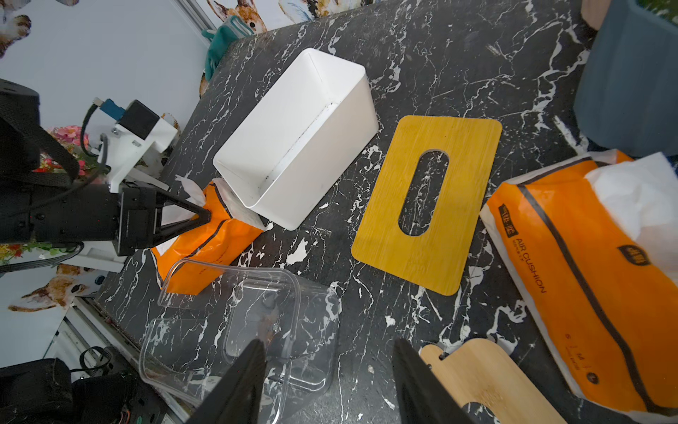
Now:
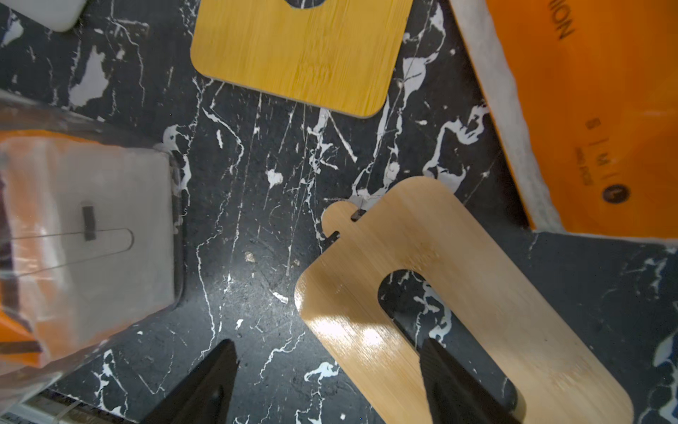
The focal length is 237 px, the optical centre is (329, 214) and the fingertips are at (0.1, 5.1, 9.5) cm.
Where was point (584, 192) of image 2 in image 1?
[577, 372]
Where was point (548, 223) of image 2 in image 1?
[576, 389]
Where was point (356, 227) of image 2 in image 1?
[442, 364]
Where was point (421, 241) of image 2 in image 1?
[488, 384]
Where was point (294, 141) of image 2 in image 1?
[403, 301]
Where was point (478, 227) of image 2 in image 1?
[530, 383]
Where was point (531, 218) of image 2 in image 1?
[568, 384]
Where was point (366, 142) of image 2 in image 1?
[447, 310]
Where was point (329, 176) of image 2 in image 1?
[424, 326]
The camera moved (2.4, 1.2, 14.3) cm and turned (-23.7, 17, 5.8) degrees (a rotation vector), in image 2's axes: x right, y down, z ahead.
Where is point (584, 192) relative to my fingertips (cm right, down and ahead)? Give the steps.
Match in image 1: (577, 372)
Lens distortion: small
Without the rotation = (577, 372) rotated by (23.7, -17, -5.8) degrees = (448, 224)
Parallax in x = 448 - 584 = -136 px
Pixels from centre = 448 - 329 = 119 px
Depth = (focal length · move right - pixels from centre · move ahead) / parallax = (237 · 2.4 - 119 · 14.3) / (-136) = (568.8 - 1701.7) / (-136) = -1132.9 / (-136) = 8.3 cm
Right of the camera = (x - centre x) · depth / focal length = (584 - 329) · 8.3 / 237 = 8.9 cm
Down from the camera = (y - centre y) · depth / focal length = (192 - 214) · 8.3 / 237 = -0.8 cm
From the fingertips = (right, down, depth) - fingertips = (8.9, -0.8, 8.3) - (0.1, 5.1, 9.5) = (8.8, -5.9, -1.2) cm
Would the fingertips close on that exact spot? no
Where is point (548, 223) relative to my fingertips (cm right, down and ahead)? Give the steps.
Match in image 1: (576, 389)
Lens distortion: small
Without the rotation = (576, 389) rotated by (23.7, -17, -5.8) degrees = (446, 235)
Parallax in x = 446 - 548 = -102 px
Pixels from centre = 446 - 329 = 117 px
Depth = (focal length · move right - pixels from centre · move ahead) / parallax = (237 · 2.4 - 117 · 14.3) / (-102) = (568.8 - 1673.1) / (-102) = -1104.3 / (-102) = 10.8 cm
Right of the camera = (x - centre x) · depth / focal length = (548 - 329) · 10.8 / 237 = 10.0 cm
Down from the camera = (y - centre y) · depth / focal length = (223 - 214) · 10.8 / 237 = 0.4 cm
From the fingertips = (right, down, depth) - fingertips = (10.0, 0.4, 10.8) - (0.1, 5.1, 9.5) = (9.9, -4.7, 1.3) cm
Would the fingertips close on that exact spot? no
